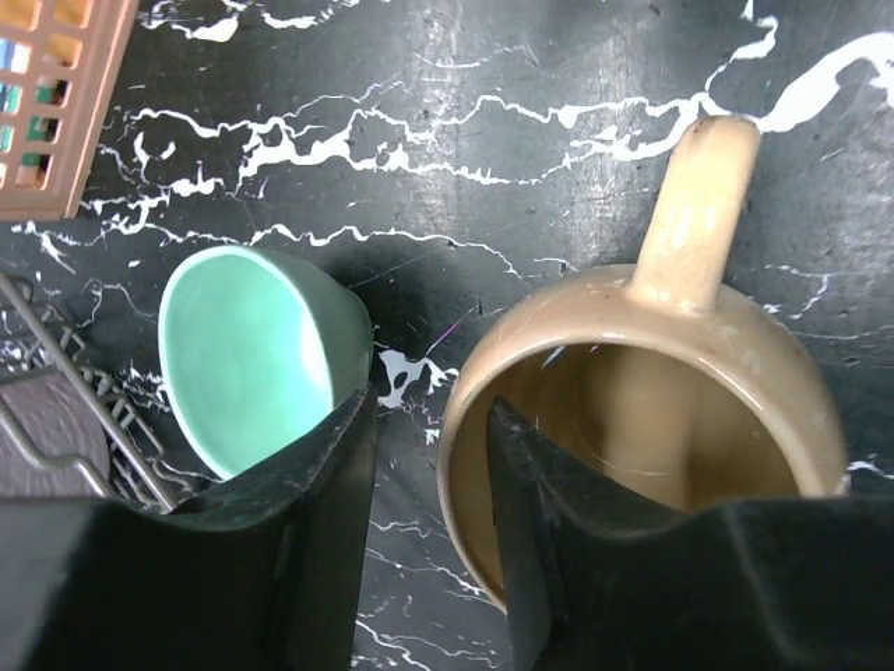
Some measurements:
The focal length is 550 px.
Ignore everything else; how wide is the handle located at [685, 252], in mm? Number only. 16
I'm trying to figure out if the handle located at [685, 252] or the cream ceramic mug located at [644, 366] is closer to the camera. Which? handle
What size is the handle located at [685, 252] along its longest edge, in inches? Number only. 1.6
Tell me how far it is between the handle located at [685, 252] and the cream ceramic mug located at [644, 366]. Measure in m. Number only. 0.083
